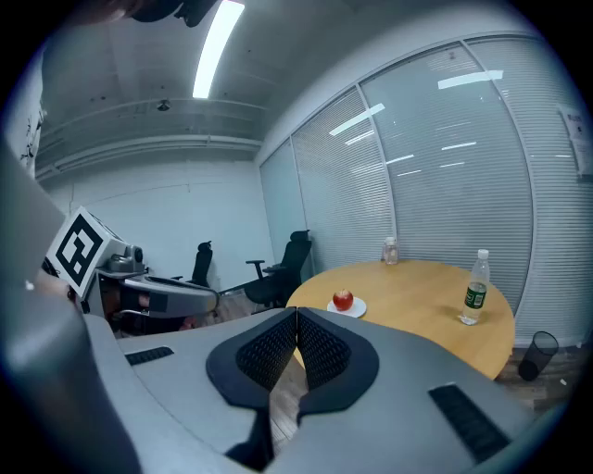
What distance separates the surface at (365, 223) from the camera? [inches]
around 46.6 in
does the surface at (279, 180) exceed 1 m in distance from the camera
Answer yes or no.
yes
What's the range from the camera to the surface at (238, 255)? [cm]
around 233.2 cm
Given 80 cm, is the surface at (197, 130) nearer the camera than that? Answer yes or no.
no
